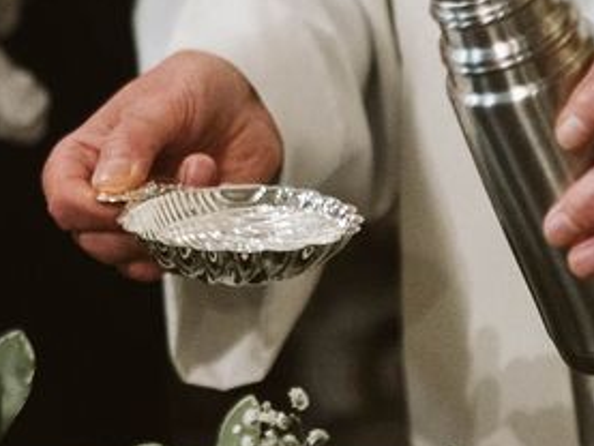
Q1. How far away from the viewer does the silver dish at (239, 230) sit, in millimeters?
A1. Approximately 1385 millimeters.

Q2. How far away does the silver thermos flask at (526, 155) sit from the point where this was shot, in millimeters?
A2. 1255 millimeters.

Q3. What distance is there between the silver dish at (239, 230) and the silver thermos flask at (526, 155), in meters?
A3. approx 0.194 meters

